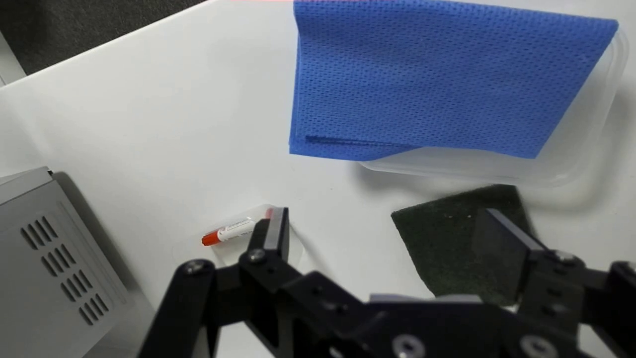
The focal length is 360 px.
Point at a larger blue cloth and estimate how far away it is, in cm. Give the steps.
Location: (437, 76)
Opposite edges: (295, 80), (585, 80)
Span in pixels = 585 - 295 = 290 px
True span ≈ 19.1 cm
Depth = focal length × true span / span in pixels = 360 × 19.1 / 290 = 23.7 cm
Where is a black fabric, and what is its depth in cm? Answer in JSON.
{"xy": [462, 233], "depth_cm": 36.0}
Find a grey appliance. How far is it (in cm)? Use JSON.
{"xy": [50, 259], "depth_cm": 52.9}
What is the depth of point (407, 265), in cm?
41.5
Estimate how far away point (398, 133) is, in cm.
28.7
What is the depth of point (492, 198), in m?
0.334
